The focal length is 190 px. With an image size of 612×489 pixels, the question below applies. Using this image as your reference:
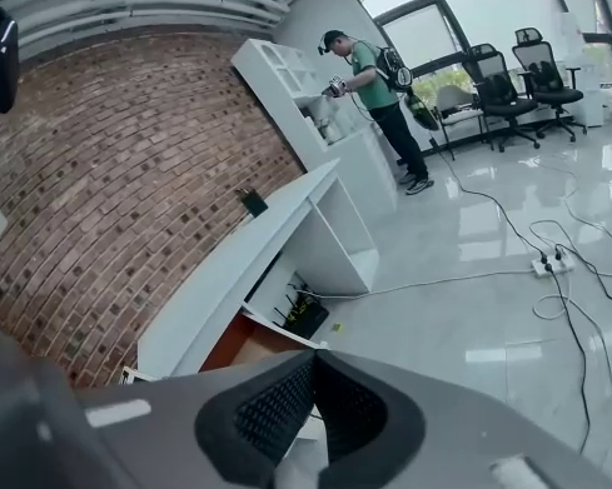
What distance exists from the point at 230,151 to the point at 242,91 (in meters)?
0.675

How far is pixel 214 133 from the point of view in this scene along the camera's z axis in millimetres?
1133

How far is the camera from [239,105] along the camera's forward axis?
4.312 feet

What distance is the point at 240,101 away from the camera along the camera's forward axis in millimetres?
1329

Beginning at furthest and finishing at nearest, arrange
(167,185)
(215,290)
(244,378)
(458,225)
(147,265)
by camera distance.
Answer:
(458,225) → (167,185) → (147,265) → (215,290) → (244,378)

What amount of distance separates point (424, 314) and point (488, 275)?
1.273 feet

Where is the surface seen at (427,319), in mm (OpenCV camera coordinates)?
(571, 352, 751)

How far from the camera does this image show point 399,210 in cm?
157.2

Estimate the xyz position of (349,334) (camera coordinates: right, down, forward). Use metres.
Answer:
(0.236, 0.493, 0.949)

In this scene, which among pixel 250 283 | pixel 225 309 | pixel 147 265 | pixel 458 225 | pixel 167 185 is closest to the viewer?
pixel 225 309

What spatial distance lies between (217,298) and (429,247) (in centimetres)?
120.1

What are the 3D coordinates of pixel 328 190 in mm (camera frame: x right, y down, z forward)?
(131, -320, 1101)

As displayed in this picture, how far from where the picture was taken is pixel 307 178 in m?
1.023

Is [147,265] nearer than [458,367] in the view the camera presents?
No

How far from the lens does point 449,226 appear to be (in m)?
1.078

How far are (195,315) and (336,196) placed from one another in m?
0.940

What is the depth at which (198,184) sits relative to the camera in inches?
40.01

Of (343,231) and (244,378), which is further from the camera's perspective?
(343,231)

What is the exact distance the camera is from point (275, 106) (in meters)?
1.389

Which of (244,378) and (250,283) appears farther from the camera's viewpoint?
(250,283)

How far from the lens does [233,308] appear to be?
488 millimetres

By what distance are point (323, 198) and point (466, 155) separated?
188.4 cm

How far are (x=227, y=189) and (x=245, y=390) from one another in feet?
4.131
